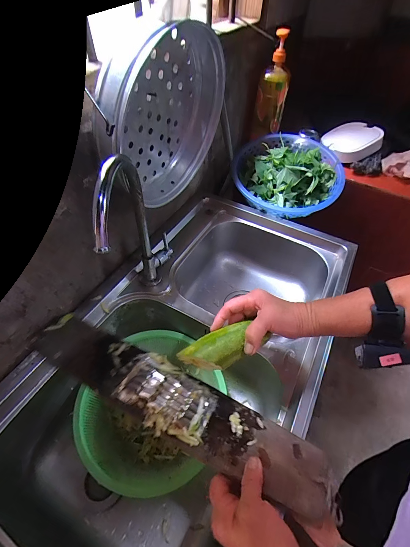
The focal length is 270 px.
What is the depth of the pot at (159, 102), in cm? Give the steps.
Edges: (193, 20), (146, 208)
Real span ~ 34.1 cm
Span in pixels = sqrt((193 - 146)**2 + (208 - 20)**2) = 194 px
Distance from the camera = focal length * real span / span in pixels = 270 * 34.1 / 194 = 47.5 cm
